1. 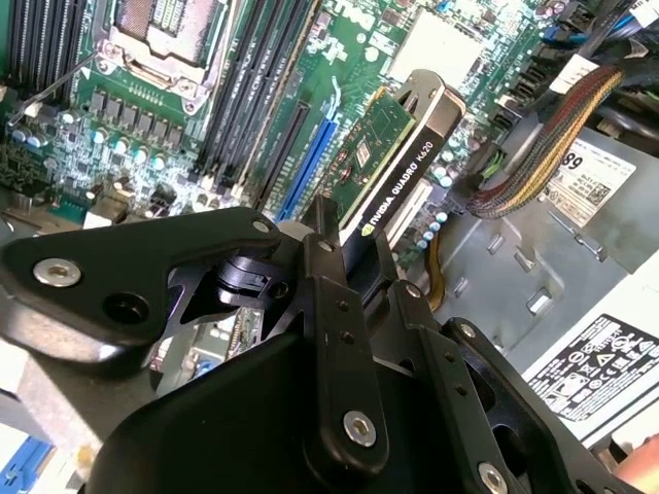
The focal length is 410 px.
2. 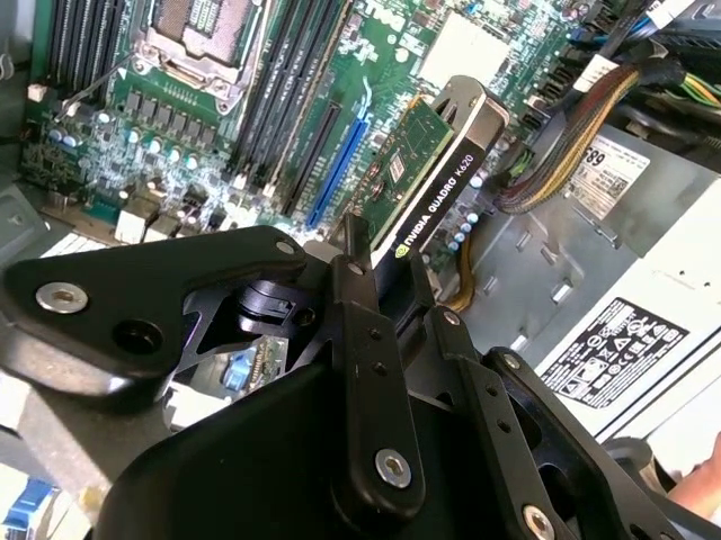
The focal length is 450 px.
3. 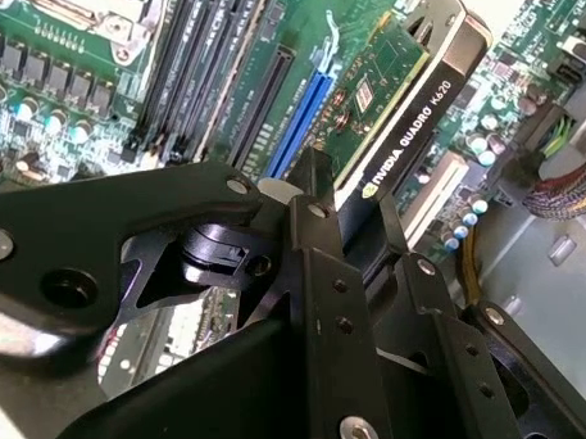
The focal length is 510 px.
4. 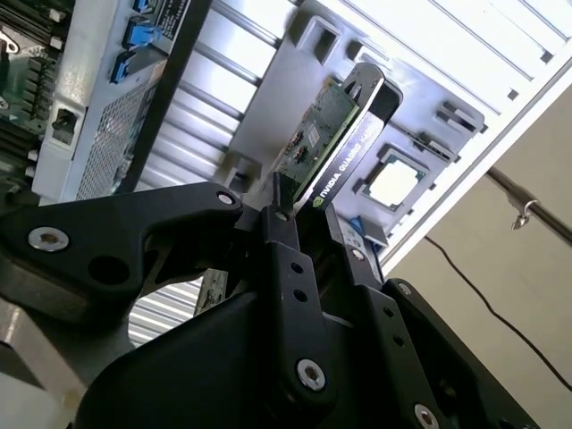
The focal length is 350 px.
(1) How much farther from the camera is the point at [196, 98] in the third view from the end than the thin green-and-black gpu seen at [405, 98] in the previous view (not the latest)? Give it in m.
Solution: 0.175 m
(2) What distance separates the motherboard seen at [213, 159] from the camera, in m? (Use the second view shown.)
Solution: Approx. 0.319 m
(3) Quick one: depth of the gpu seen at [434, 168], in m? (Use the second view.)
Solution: Approx. 0.125 m
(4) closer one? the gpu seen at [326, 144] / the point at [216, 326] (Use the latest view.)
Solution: The point at [216, 326]
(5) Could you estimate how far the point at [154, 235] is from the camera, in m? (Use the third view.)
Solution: Approx. 0.091 m
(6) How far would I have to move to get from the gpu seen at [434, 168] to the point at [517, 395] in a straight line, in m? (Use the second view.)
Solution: Approx. 0.064 m
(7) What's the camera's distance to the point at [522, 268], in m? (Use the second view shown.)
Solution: Approx. 0.282 m
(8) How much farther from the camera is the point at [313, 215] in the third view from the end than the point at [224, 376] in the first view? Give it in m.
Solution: 0.266 m
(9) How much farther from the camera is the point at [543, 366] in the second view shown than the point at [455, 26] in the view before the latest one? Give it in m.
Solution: 0.118 m
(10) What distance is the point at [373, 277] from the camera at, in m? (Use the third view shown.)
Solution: Approx. 0.130 m
